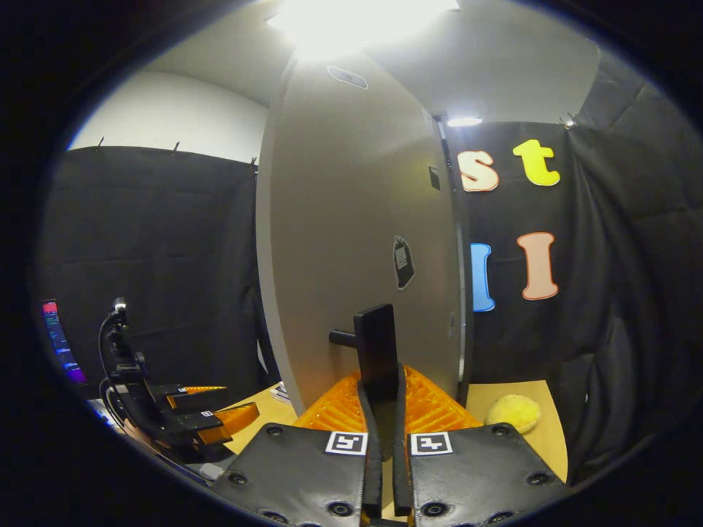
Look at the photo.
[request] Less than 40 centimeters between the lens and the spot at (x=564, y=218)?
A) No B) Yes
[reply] A) No
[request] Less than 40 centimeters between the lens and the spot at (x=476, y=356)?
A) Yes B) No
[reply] B) No
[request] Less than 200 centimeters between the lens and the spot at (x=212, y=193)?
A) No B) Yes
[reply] B) Yes
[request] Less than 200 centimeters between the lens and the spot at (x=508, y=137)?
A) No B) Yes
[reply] B) Yes
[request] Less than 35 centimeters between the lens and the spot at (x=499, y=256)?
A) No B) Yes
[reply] A) No
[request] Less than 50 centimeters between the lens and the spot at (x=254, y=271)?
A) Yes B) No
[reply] B) No
